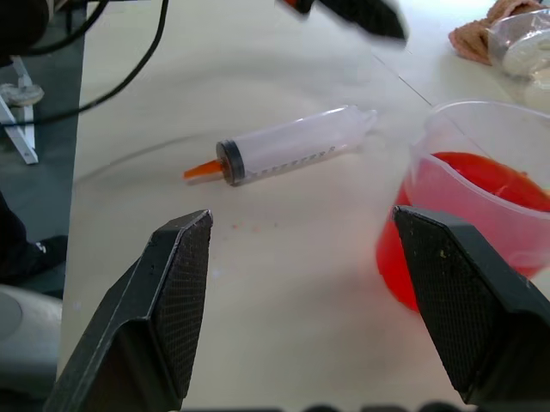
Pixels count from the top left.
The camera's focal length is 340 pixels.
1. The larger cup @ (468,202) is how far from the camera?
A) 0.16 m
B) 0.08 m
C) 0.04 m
A
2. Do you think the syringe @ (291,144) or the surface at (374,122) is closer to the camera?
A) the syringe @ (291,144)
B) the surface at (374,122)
A
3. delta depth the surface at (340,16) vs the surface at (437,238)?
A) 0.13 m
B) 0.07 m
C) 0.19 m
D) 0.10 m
C
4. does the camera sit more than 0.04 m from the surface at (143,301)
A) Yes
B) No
A
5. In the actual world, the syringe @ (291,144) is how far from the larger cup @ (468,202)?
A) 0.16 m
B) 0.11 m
A
